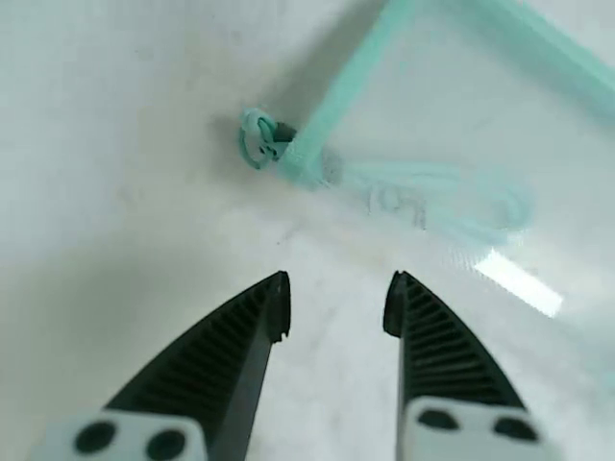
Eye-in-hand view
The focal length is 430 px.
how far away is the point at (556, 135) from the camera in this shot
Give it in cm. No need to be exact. 22
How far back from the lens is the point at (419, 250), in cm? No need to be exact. 21
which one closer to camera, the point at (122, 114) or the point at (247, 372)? point at (247, 372)
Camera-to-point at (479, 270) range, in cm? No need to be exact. 21
